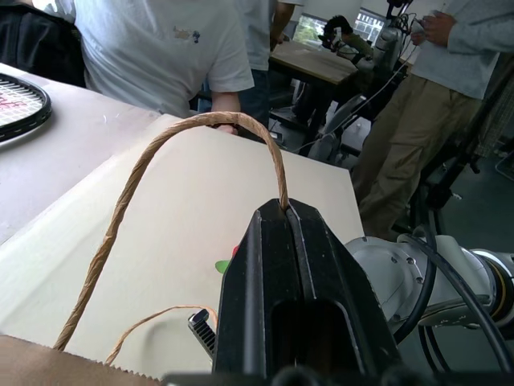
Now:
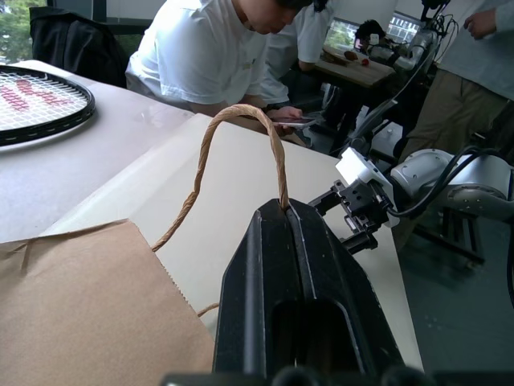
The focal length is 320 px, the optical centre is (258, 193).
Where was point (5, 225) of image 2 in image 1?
out of view
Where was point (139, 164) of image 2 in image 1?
[101, 171]
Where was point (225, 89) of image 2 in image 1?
[193, 87]
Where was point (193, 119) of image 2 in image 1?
[160, 120]
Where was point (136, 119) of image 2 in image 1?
[97, 122]
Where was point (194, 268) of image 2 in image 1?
[162, 284]
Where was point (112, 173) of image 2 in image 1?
[70, 182]
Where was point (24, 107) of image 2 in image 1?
out of view
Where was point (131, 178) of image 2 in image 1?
[92, 187]
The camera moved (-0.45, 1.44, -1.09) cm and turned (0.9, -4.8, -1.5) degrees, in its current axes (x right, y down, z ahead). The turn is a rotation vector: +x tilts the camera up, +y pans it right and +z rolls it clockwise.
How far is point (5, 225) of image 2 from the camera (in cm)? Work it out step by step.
In image 1: out of view, so can't triangulate
Depth ≈ 30.6 cm
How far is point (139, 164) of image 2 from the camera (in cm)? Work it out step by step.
In image 1: (101, 171)
Lens distortion: small
Corrected for the turn = (101, 171) rotated by (-0.9, 4.8, 1.5) degrees = (134, 173)
Shift in y = 173 - 164 = 9 px, too small to triangulate
Depth ≈ 45.8 cm
